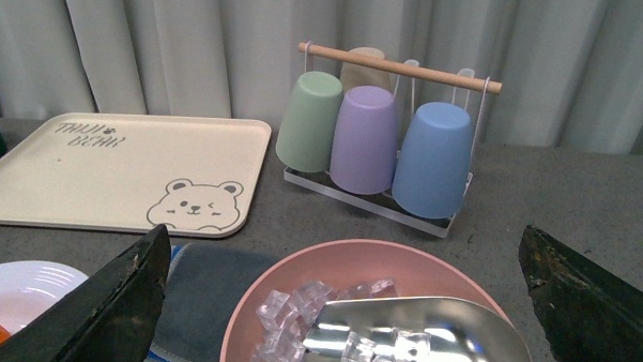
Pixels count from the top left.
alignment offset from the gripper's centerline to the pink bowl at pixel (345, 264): right: 2.9 cm, down: 20.2 cm
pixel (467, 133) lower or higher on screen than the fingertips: higher
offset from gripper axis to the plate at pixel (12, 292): left: 29.3 cm, down: 26.8 cm
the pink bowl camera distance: 36.1 cm
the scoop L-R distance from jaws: right: 10.4 cm
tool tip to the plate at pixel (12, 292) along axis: 20.7 cm
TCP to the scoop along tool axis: 10.4 cm
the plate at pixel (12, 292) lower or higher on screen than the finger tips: lower
